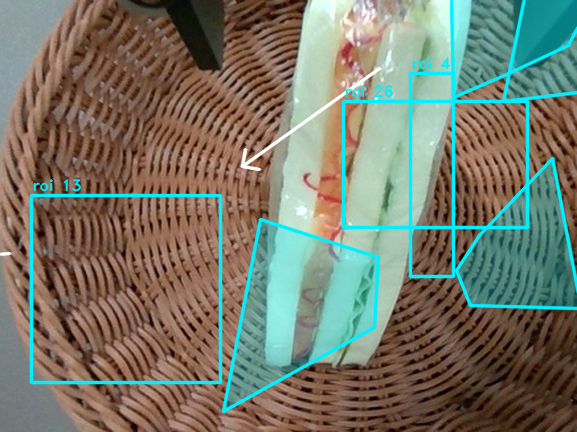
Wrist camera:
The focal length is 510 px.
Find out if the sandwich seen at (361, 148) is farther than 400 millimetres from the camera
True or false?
False.
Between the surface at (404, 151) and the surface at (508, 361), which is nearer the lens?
The surface at (404, 151) is nearer the lens.
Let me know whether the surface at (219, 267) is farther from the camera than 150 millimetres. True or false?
True.
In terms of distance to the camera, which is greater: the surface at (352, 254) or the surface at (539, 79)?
That's the surface at (539, 79).
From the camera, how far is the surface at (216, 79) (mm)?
I'd estimate 270 millimetres.
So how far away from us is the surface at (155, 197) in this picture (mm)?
250 millimetres, roughly.
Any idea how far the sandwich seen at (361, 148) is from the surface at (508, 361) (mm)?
143 millimetres
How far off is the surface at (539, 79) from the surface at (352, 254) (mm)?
My estimate is 162 millimetres.
